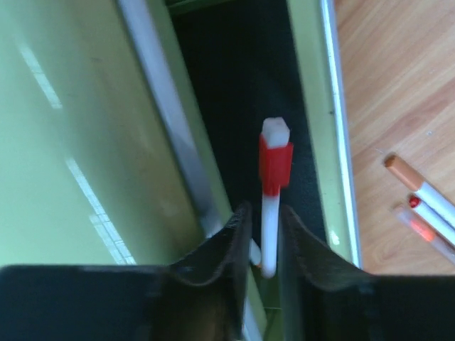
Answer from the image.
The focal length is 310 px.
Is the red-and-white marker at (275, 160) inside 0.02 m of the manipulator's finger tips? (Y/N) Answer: N
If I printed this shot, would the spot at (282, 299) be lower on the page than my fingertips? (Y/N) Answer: Y
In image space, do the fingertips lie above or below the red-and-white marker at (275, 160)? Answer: below
